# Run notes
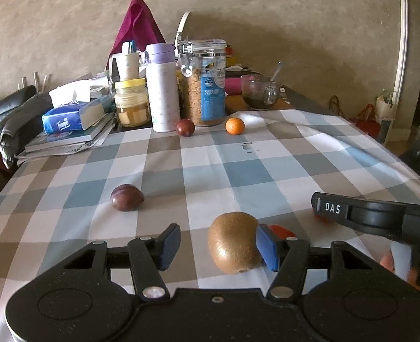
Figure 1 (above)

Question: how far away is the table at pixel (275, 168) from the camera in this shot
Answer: 33.2 cm from the camera.

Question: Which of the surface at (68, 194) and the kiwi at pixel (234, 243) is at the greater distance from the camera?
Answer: That would be the surface at (68, 194).

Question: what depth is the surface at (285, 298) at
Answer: Its depth is about 5.4 cm.

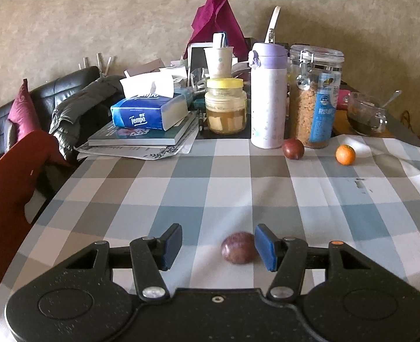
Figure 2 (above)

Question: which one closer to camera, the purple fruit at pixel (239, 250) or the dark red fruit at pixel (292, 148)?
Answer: The purple fruit, I think.

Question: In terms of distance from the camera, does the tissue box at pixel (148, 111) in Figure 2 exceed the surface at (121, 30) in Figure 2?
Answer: no

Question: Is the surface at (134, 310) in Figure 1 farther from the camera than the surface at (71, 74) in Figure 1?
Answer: no

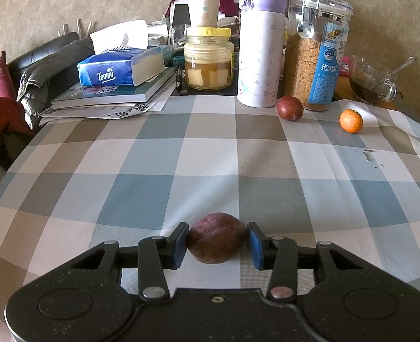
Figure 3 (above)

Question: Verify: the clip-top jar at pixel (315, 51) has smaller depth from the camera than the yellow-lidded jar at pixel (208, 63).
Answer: yes

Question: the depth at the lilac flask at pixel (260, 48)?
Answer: 25.8 cm or so.

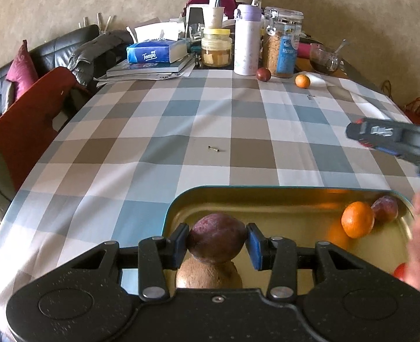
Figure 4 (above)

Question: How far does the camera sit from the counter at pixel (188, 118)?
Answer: It's roughly 37.5 cm from the lens.

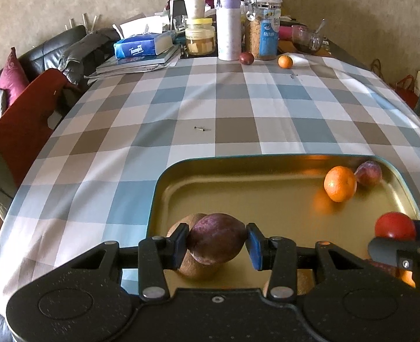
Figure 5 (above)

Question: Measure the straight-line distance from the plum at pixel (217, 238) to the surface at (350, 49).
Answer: Estimated: 199.8 cm.

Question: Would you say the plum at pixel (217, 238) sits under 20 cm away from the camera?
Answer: yes

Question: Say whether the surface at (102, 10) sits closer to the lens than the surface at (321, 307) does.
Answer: no

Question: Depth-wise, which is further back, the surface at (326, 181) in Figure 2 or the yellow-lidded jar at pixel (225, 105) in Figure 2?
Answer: My answer is the yellow-lidded jar at pixel (225, 105) in Figure 2.

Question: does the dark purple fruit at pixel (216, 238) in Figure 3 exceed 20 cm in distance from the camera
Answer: no

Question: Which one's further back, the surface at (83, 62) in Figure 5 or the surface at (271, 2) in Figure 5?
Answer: The surface at (83, 62) in Figure 5 is farther.

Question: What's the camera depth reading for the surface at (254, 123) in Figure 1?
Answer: Roughly 47.0 cm from the viewpoint.

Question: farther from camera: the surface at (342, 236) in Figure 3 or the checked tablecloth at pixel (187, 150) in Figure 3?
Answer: The checked tablecloth at pixel (187, 150) in Figure 3, I'd say.

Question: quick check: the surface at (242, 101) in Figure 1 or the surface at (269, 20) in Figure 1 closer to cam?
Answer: The surface at (242, 101) in Figure 1 is closest.

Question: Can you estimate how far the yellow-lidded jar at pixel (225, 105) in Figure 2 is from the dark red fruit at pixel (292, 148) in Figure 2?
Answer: About 15.7 cm.

